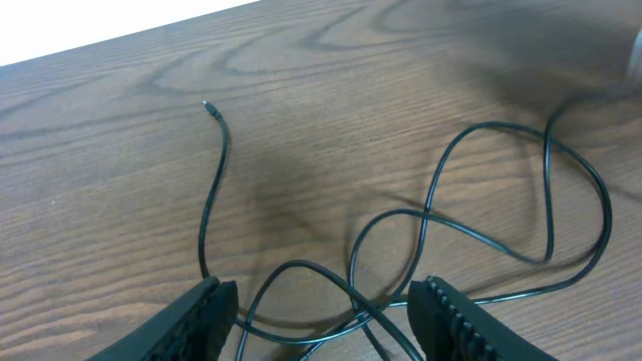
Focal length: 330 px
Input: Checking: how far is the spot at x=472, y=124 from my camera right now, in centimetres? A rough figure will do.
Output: 35 centimetres.
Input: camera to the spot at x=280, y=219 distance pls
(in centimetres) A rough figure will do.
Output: 31 centimetres.
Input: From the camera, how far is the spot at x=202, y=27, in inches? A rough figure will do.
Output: 17 inches.
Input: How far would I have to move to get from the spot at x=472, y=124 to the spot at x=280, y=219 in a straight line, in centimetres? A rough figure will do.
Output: 22 centimetres.
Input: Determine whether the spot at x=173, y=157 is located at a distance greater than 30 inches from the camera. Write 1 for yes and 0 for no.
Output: 0
